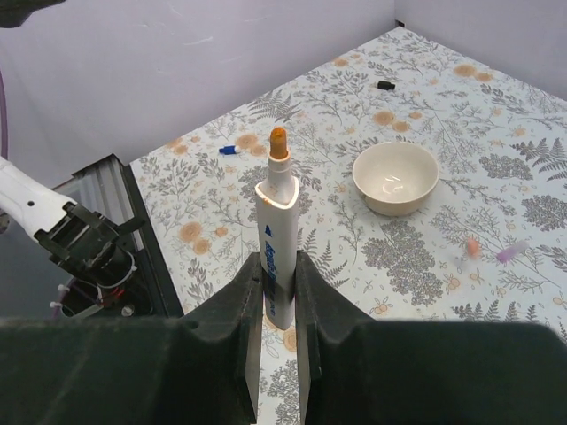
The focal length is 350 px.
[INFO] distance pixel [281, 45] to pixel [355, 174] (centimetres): 42.4
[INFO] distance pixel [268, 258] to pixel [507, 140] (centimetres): 58.4
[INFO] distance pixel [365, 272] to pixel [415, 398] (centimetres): 45.3
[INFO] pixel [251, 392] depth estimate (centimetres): 7.7
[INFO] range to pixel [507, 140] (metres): 0.553
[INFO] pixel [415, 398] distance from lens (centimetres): 3.1
